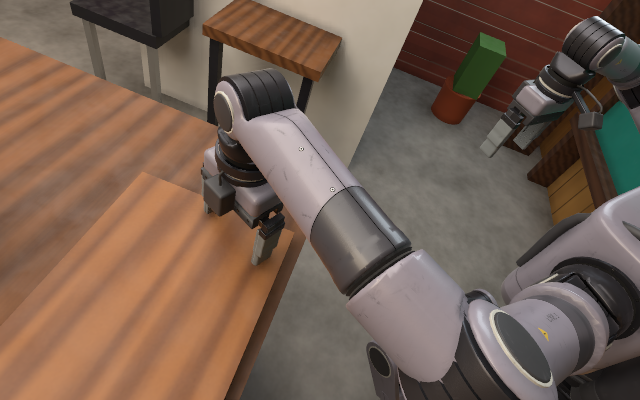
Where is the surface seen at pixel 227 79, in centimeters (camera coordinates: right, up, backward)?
(-8.1, 10.6, -32.8)

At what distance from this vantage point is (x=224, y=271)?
0.480 meters

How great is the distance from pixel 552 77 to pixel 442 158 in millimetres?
1668

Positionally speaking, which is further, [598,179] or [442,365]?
[598,179]

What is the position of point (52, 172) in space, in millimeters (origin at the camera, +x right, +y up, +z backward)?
(-376, 39, -523)

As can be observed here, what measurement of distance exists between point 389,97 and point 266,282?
2.226 metres

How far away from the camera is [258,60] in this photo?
65.17 inches

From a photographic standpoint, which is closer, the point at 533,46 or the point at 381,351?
the point at 381,351

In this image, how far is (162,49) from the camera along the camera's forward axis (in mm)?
1764

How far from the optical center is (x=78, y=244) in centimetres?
45.4

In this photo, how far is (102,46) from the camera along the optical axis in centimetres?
206.9

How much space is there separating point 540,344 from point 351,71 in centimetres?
143.9

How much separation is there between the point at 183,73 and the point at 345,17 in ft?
2.863

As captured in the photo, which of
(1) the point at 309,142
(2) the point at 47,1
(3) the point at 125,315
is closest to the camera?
(1) the point at 309,142

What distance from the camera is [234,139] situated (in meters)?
0.350

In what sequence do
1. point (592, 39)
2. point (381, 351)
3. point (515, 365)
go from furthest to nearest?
point (381, 351), point (592, 39), point (515, 365)

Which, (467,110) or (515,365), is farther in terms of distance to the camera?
(467,110)

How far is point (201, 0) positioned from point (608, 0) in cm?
224.5

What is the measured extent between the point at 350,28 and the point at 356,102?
32.0 centimetres

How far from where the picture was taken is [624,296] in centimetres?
46.7

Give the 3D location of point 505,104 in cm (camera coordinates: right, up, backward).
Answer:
(135.5, 69.8, -271.8)

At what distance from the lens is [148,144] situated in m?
0.599

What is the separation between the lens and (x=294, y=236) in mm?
560
